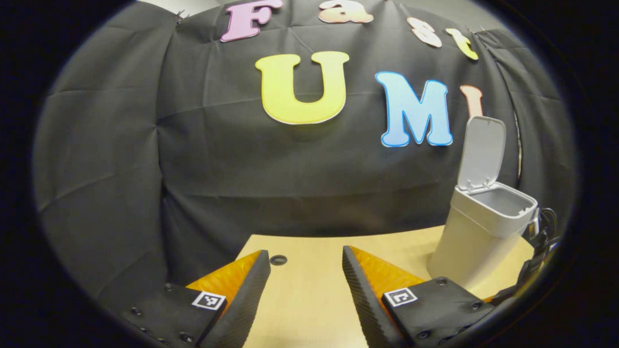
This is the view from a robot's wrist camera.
Input: Could you tell me how far apart the surface at (282, 35) and the surface at (365, 75) really are (cm)?
Output: 39.4
Input: Say whether the surface at (434, 79) is located less than 20 centimeters from the camera that shot this. Answer yes or no.
Output: No
Input: Now find how far the surface at (359, 178) is from the surface at (434, 79). I need it in cm.
Output: 63.0
Input: At what distance from the camera does the surface at (188, 129) appear (cm)?
Output: 62.0
Input: Depth reading at the surface at (365, 75) (cm)?
Output: 57.6
Input: Need depth of the surface at (379, 206) from the camera. I need it in cm.
Output: 68.1
Input: Tell me the distance from the viewpoint to the surface at (282, 35). I need it in cm.
Output: 54.1
Input: Give the depth of the surface at (359, 178) relative to the camera. I need it in cm.
Output: 65.7
